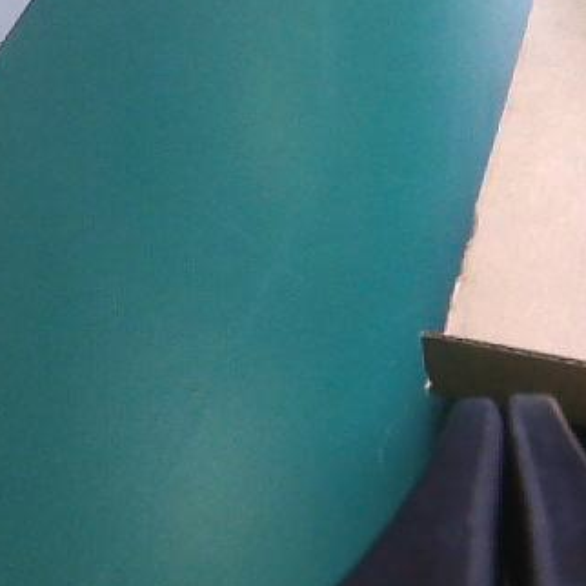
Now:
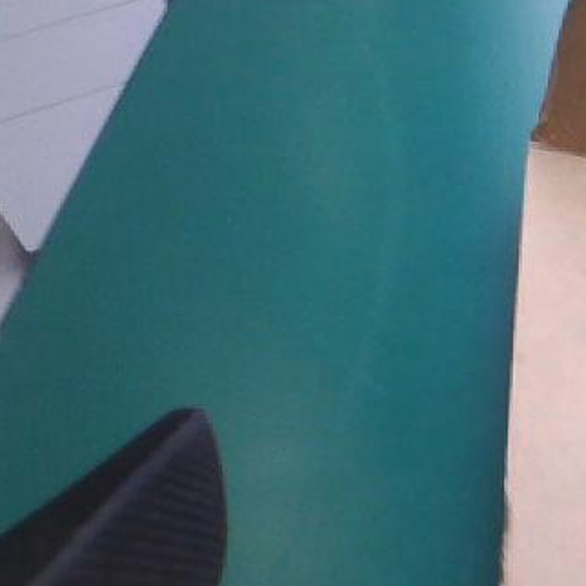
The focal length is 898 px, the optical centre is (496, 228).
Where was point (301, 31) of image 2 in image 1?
out of view
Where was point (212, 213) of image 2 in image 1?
[129, 110]
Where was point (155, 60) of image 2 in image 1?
out of view
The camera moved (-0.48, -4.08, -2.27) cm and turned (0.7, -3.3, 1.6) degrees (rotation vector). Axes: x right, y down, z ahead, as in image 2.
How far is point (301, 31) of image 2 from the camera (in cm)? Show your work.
Match in image 1: out of view, so can't triangulate
Depth by eye ≈ 61.1 cm
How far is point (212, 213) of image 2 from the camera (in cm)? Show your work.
Match in image 1: (129, 110)
Lens distortion: small
With the camera's turn undone = (129, 110) rotated by (-0.7, 3.3, -1.6) degrees = (186, 133)
Parallax in y = 133 − 213 = -80 px
Pixels from centre = 133 − 228 = -95 px
Depth = (focal length × move down − pixels from centre × move ahead) ÷ parallax = (898 × (-4.08) − (-95) × (-2.27)) ÷ (-80) = (-3663.84 − 215.65) ÷ (-80) = -3879.49 ÷ (-80) = 48.5 cm
